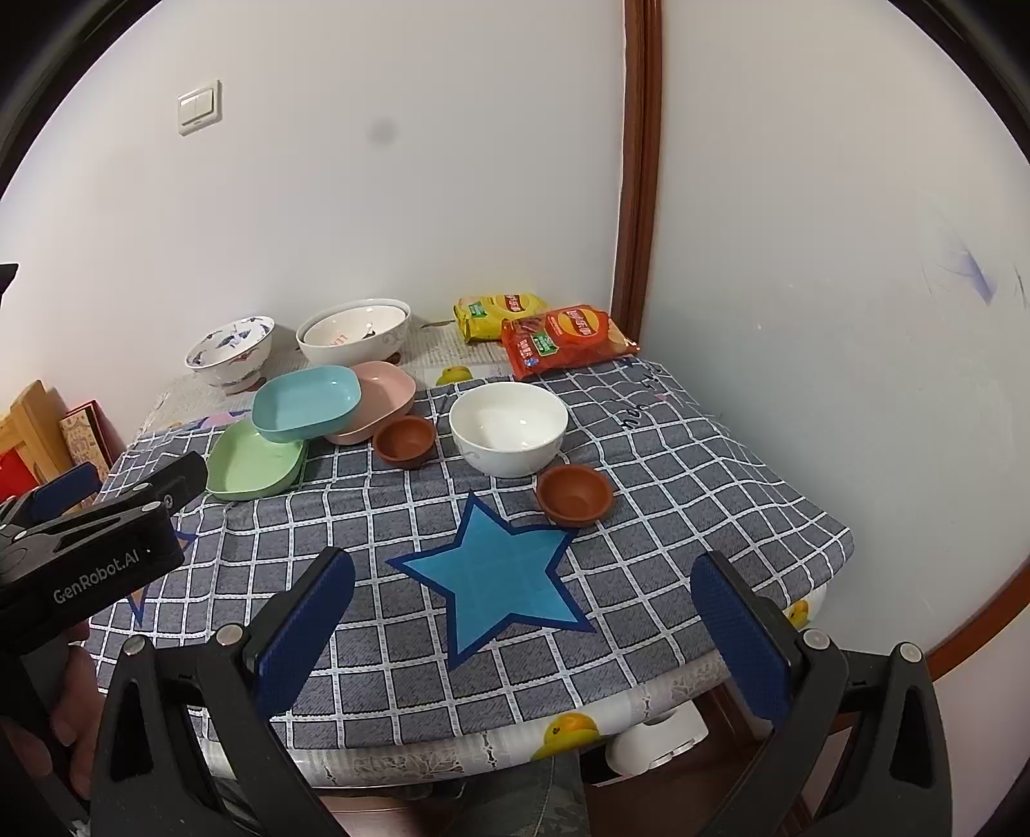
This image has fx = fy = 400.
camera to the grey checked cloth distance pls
Around 15.5 in.
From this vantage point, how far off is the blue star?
Its depth is about 12.7 in.
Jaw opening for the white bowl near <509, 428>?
4.6 in, roughly.
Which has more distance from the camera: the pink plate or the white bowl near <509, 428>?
The pink plate is farther.
